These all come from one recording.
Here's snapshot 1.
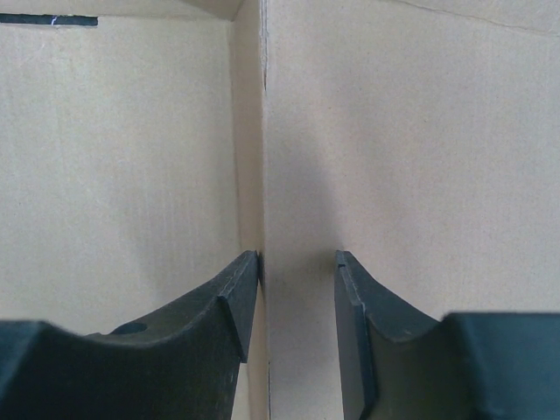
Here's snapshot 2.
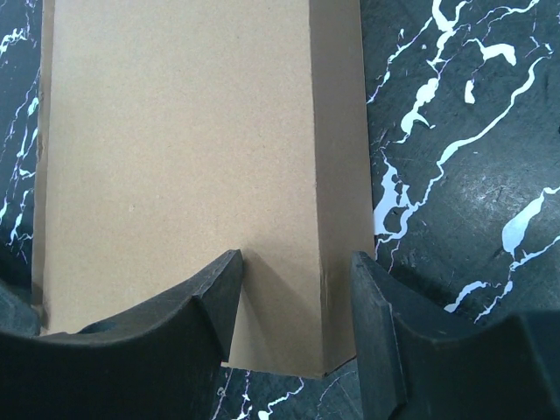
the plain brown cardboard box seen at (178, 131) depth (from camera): 17.8 cm.
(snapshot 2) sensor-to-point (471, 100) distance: 16.6 cm.
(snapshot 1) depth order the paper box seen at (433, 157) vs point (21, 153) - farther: Point (21, 153).
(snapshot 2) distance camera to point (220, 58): 16.7 cm.
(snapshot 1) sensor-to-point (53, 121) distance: 18.2 cm.
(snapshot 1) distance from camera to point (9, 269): 19.2 cm.
